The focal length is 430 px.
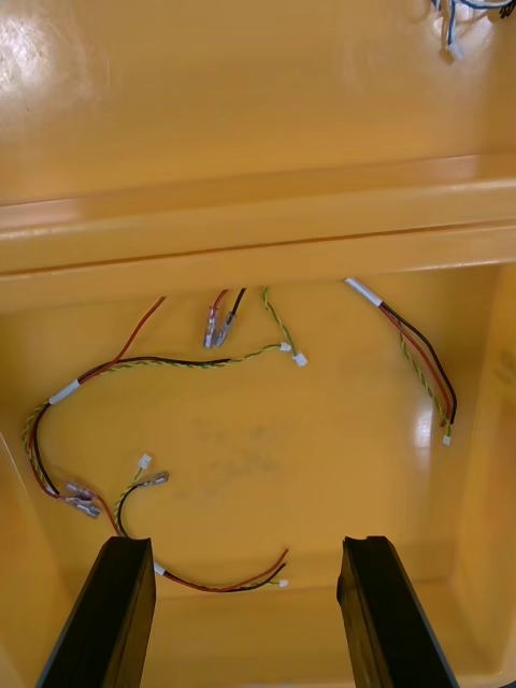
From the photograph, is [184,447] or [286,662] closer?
[184,447]

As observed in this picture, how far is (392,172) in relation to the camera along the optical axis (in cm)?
18.8

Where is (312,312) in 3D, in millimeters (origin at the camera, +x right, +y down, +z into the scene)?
(35, -17, 234)

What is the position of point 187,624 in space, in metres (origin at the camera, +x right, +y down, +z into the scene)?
(-0.047, 0.217, 0.324)

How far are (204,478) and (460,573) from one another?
210 mm

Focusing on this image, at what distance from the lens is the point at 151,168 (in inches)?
7.95

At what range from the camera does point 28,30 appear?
0.178m

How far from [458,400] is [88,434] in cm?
23.1

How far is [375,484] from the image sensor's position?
0.288m

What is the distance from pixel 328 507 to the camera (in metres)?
0.296

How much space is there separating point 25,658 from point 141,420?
0.179 metres

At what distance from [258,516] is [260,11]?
28.9 cm

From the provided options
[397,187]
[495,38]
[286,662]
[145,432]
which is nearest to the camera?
[397,187]

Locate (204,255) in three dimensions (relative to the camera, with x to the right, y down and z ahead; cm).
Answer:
(-1.6, -3.3, 15.6)

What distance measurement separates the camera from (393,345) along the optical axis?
244mm

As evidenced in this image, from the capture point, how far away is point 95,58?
7.17 inches

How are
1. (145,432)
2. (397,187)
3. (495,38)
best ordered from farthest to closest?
1. (145,432)
2. (495,38)
3. (397,187)

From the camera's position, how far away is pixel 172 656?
310mm

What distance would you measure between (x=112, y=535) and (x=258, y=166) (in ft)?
0.875

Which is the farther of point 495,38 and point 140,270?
point 495,38

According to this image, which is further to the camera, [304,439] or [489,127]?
[304,439]

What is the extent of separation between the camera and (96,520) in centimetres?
29.8

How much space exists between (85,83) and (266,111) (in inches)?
3.20
